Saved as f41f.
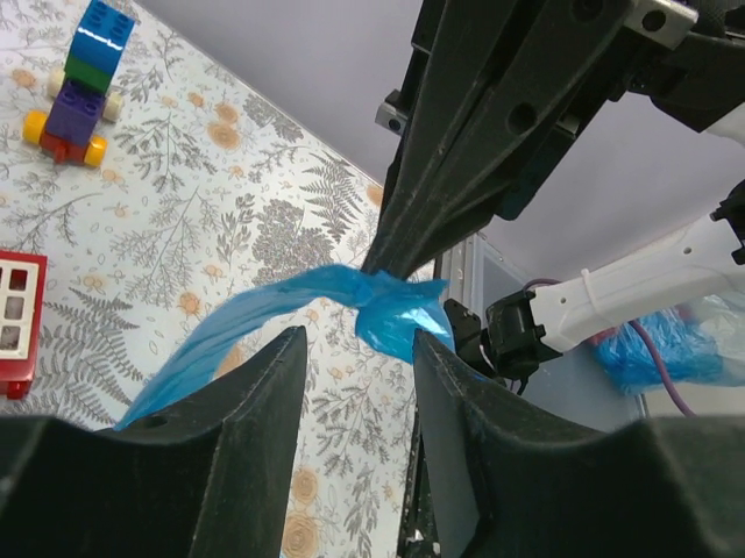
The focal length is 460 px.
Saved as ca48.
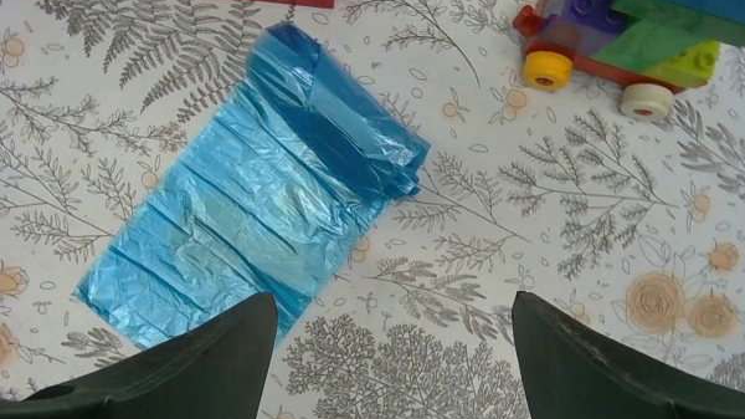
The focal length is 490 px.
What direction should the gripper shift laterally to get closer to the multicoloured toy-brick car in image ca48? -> right
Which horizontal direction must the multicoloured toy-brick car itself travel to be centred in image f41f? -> right
